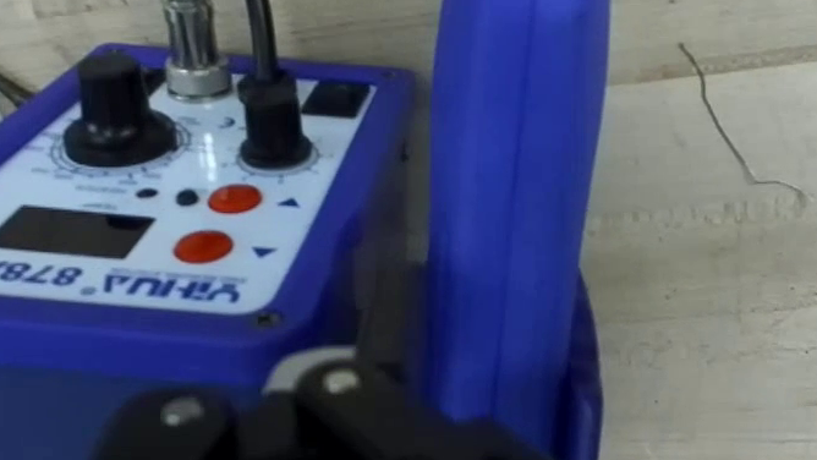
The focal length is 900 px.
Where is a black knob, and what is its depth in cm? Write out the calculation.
Location: (120, 132)
Edge pixels: (119, 51), (119, 165)
Apparent size = 165 - 51 = 114 px
True size ≈ 2.8 cm
Depth = focal length × true size / apparent size = 900 × 2.8 / 114 = 22.1 cm
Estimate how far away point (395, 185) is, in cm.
25.8
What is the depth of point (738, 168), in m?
0.289
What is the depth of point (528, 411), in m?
0.193
